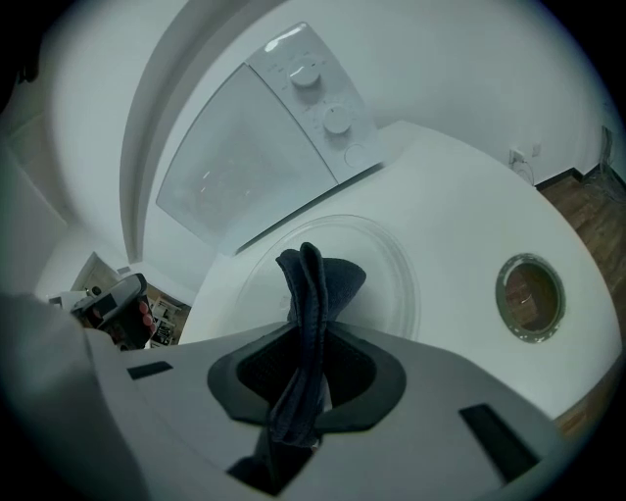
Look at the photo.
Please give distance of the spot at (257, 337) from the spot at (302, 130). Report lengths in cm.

25.0 cm

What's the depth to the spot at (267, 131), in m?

0.180 m

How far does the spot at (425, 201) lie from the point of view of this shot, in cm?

14.8 cm

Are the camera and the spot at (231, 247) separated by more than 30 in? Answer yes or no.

no

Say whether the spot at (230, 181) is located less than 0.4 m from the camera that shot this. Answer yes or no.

yes

